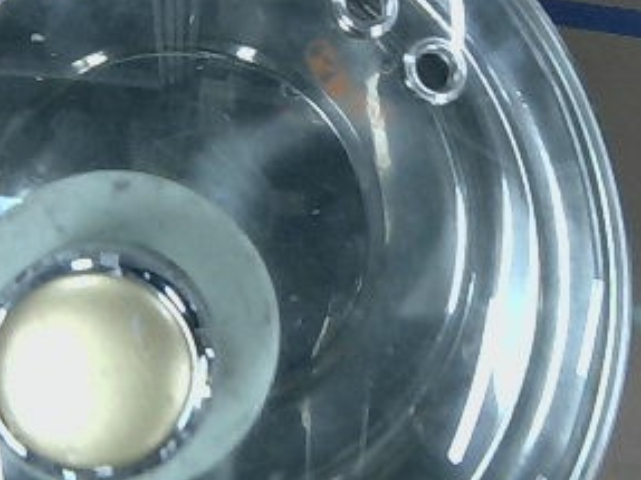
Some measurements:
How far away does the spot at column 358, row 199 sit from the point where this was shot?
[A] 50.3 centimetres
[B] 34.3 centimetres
B
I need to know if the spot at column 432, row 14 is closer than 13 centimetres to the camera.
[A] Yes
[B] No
B
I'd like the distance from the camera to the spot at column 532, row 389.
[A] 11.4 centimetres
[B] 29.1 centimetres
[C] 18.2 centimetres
B
